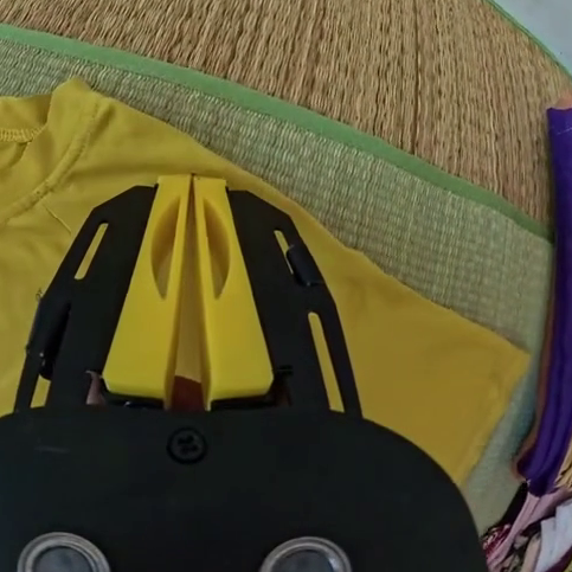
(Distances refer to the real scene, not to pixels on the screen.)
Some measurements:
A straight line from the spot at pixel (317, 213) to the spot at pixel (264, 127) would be 3 in long.
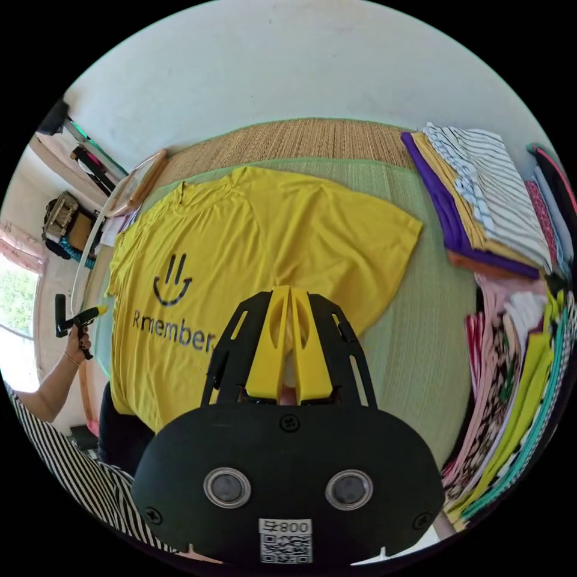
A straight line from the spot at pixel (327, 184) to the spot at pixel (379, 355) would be 14 in long.
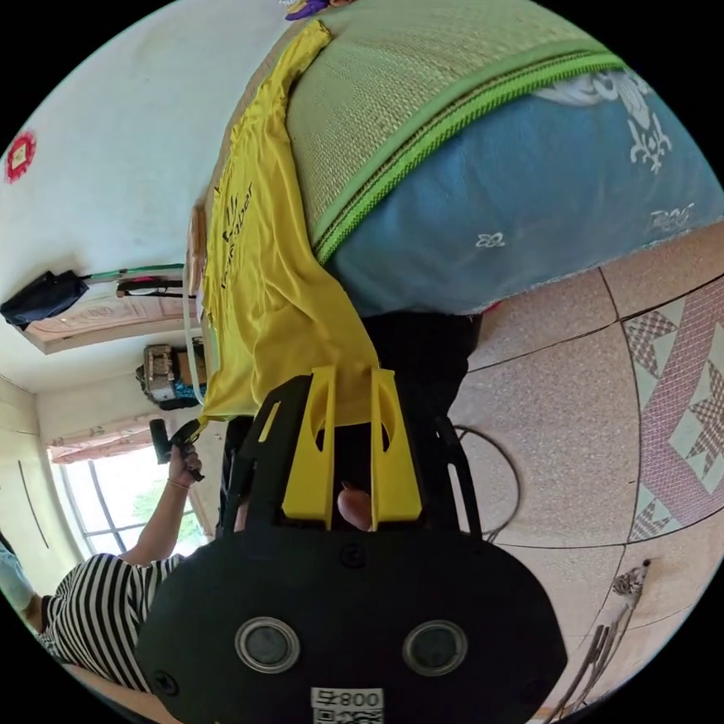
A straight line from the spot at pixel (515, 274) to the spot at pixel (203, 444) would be 149 in long.
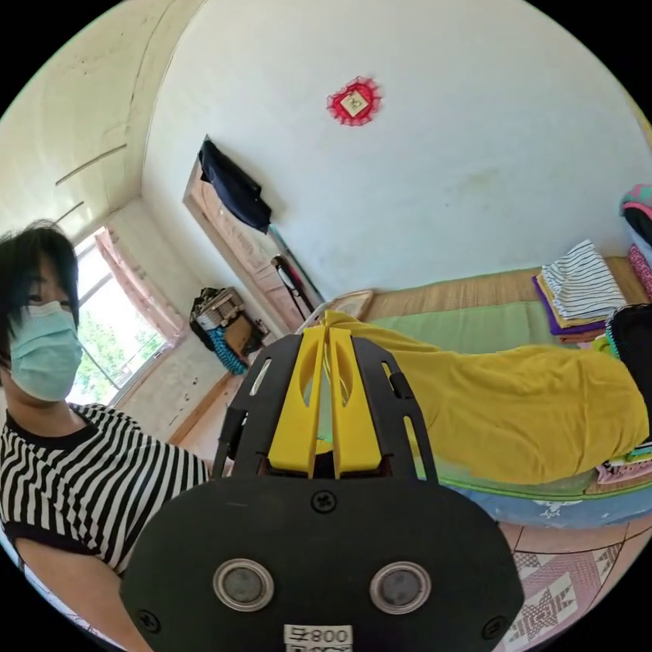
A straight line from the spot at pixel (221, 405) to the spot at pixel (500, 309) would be 138 in long.
